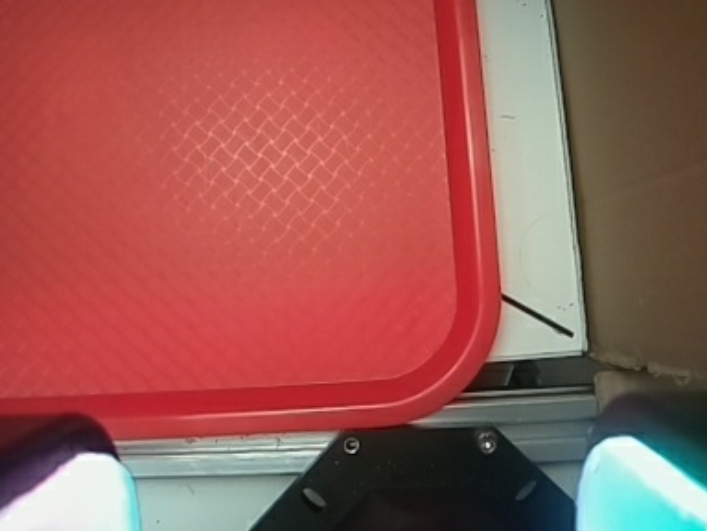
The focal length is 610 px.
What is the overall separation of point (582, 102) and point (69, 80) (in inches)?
9.85

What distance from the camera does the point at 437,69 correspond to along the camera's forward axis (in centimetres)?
29.7

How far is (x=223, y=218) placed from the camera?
0.292 metres

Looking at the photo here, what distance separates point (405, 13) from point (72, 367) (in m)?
0.238

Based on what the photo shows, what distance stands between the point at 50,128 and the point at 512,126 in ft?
0.756

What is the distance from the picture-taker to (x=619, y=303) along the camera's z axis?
0.847ft

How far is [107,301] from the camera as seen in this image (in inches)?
11.37

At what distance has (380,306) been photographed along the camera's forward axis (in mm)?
291

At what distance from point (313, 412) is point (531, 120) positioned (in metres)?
0.176

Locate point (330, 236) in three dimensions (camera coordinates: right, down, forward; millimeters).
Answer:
(-11, -14, 292)

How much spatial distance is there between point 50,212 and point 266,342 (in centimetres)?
12.4

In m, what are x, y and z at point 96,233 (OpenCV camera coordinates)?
(-0.125, -0.015, 0.290)

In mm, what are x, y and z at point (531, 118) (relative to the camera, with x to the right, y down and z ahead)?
(89, -73, 301)

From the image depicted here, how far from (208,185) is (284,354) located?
0.293ft

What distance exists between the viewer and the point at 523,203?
0.299 m

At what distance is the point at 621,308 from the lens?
10.18 inches

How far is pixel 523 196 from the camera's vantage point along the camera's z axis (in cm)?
29.9

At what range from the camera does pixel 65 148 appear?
0.955ft
